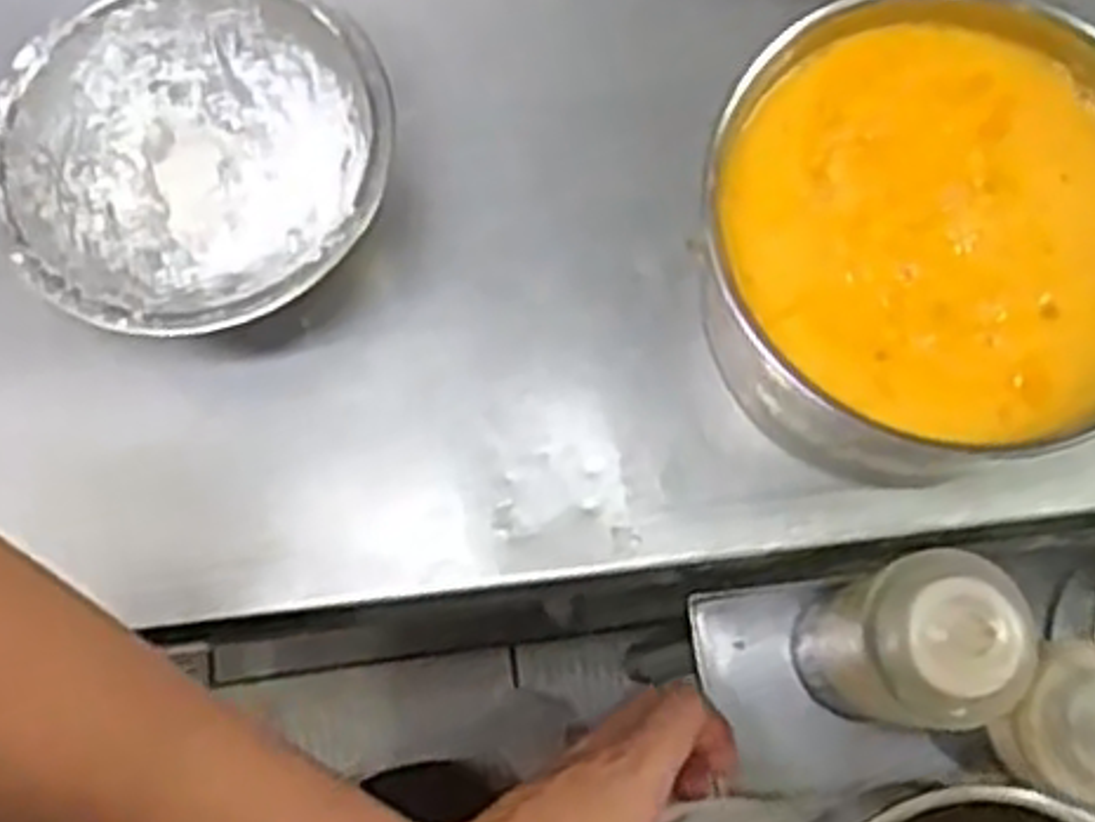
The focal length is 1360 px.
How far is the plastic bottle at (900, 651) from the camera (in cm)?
55.7
